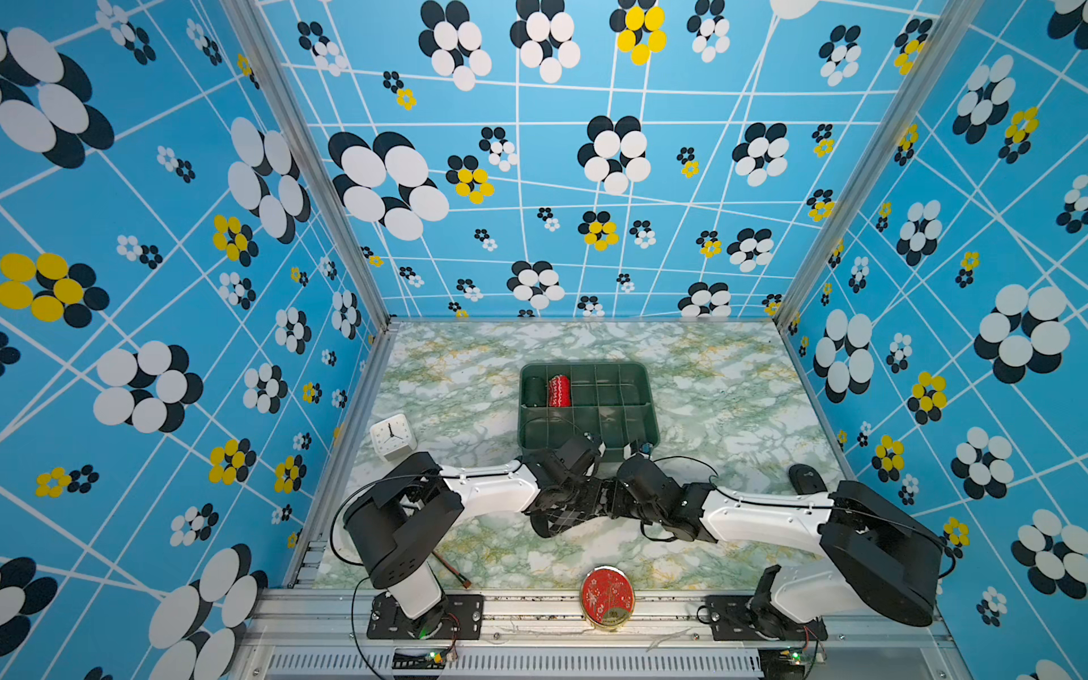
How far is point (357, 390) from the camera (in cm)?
113.6
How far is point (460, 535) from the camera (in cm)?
84.8
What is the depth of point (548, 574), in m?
0.80
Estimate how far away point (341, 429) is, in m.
1.06
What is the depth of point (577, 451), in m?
0.70
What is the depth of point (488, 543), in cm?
83.7
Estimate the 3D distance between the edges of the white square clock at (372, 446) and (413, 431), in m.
0.10
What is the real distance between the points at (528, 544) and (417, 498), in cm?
40.1
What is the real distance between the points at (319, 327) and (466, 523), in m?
0.56
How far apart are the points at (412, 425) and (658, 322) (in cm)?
73.1
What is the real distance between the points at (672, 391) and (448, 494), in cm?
73.4
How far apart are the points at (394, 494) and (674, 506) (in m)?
0.44
